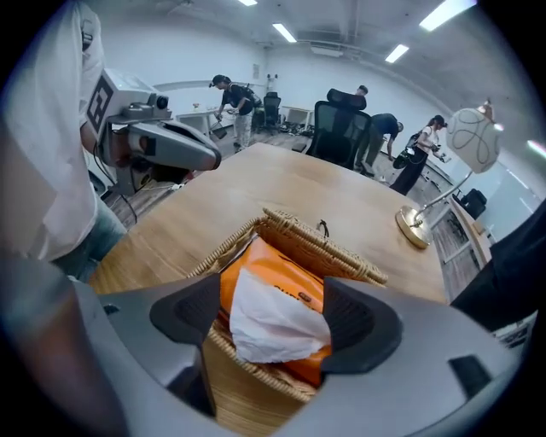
In camera coordinates, the spot at pixel (x=373, y=264) has a depth of 8.3 in.
The spot at pixel (x=277, y=214) appears at a camera distance of 6.1 in.
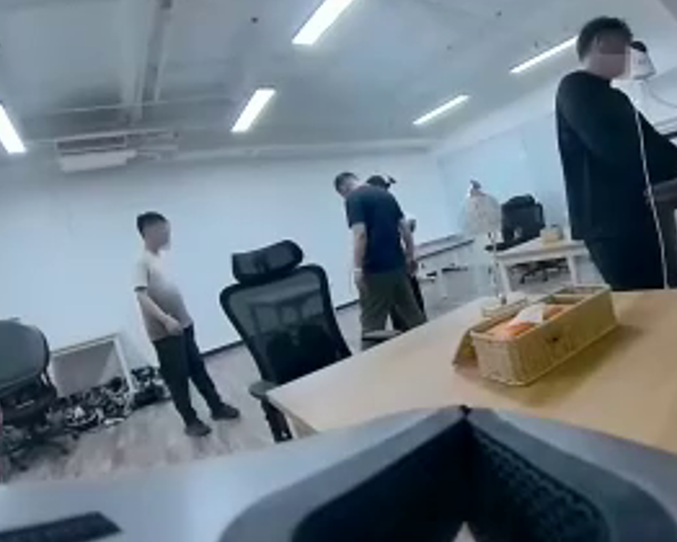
In camera coordinates, the spot at pixel (x=270, y=166) has a depth of 239.8 in.
The holder near (x=543, y=329) appears at a camera distance of 24.1 in.
